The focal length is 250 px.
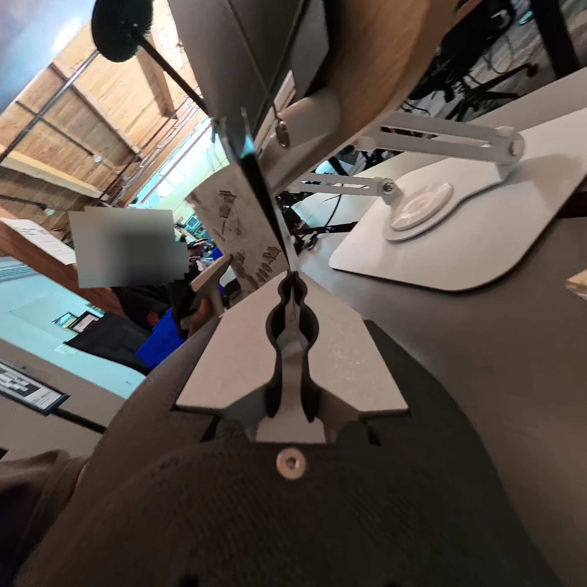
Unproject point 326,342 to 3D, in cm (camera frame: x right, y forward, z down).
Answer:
(1.1, 8.4, 1.7)

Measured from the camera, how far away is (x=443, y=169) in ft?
0.879

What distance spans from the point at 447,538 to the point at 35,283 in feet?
21.279

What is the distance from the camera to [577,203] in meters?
0.140

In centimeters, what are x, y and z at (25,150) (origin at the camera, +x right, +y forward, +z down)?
(-363.7, 333.9, -193.3)

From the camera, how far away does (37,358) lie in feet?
10.858

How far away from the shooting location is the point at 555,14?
1.086 meters

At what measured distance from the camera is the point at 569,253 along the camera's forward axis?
0.417 feet

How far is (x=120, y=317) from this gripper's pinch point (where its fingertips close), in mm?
1908

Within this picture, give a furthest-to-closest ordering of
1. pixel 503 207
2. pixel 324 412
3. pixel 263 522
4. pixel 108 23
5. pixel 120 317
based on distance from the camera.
pixel 120 317, pixel 108 23, pixel 503 207, pixel 324 412, pixel 263 522

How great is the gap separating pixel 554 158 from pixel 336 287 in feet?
0.642

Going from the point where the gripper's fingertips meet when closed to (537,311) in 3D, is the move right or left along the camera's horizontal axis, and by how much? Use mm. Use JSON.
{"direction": "right", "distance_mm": 120}

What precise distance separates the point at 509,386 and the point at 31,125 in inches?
173.02

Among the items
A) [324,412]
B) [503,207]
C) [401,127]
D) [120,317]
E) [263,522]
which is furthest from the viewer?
[120,317]

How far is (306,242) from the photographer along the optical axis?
0.458 m

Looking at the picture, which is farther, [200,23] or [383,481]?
[200,23]

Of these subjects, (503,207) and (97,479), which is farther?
(503,207)

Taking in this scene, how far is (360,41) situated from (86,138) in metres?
5.869

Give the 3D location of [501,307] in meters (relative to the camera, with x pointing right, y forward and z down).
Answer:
(0.114, 0.135, 0.008)

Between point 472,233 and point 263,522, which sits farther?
point 472,233

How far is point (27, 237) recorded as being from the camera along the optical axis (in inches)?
62.32

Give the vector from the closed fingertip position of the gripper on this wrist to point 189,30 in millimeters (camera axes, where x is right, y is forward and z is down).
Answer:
(-98, 81, -235)

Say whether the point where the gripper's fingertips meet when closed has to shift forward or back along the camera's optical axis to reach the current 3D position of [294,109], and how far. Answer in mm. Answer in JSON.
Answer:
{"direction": "back", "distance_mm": 51}

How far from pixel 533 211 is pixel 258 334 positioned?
18.7cm

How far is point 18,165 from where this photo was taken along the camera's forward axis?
3.040 m

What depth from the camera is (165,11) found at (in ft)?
11.622

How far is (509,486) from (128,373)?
5254mm
